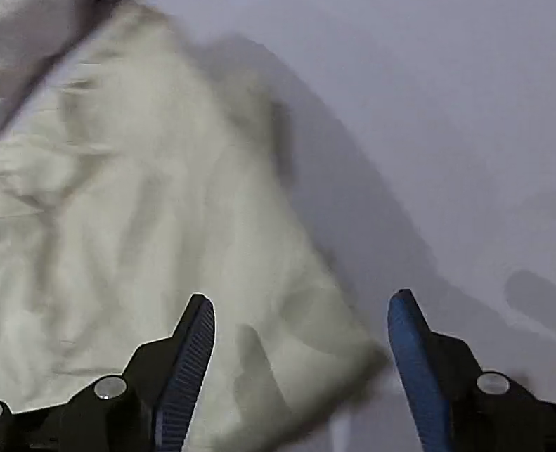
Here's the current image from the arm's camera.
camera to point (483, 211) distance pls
~206 mm.

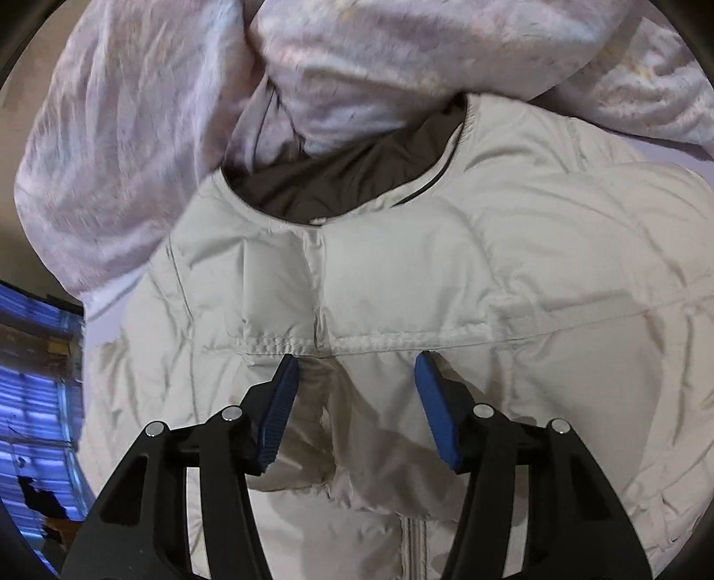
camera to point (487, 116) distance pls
~136 mm.

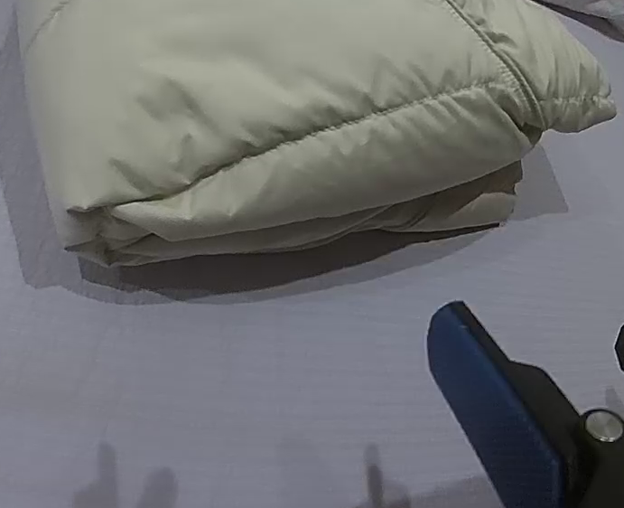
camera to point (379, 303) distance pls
~288 mm.

